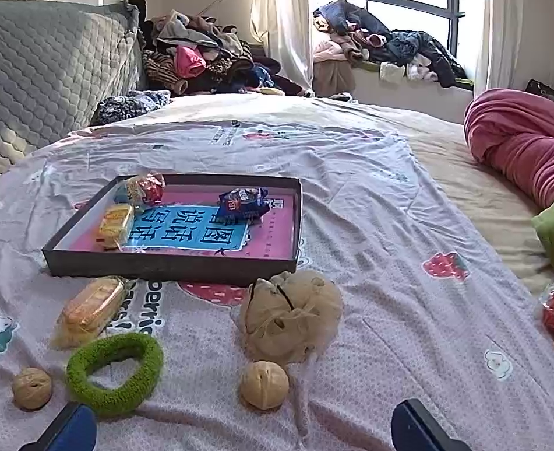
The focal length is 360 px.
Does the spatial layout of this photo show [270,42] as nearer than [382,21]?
Yes

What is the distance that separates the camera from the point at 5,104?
785 millimetres

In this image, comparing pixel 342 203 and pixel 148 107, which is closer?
pixel 342 203

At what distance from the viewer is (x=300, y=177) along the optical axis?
24.36 inches

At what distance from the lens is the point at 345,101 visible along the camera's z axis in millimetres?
2362

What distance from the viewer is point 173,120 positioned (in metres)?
1.154

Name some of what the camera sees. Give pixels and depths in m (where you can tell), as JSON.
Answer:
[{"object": "dark tray", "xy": [168, 268], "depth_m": 0.362}, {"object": "beige mesh puff", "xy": [289, 316]}, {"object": "green knitted ring", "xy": [114, 374]}, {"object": "yellow biscuit packet", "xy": [90, 309], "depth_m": 0.280}]

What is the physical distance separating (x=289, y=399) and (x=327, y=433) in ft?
0.123

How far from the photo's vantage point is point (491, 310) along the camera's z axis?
330mm

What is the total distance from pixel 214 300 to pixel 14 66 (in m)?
1.053

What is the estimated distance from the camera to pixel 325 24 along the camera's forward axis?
2.600 m

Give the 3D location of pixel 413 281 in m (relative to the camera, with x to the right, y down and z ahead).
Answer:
(0.149, 0.056, 0.368)

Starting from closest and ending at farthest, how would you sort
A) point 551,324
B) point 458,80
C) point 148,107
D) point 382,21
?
point 551,324, point 148,107, point 458,80, point 382,21

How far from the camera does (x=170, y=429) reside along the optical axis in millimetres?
200

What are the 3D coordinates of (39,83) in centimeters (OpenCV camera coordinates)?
(-75.2, -52.1, 93.4)

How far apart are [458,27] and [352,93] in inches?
62.14

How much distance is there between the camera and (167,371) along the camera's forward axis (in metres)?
0.246

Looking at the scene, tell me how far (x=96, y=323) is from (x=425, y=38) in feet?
10.718
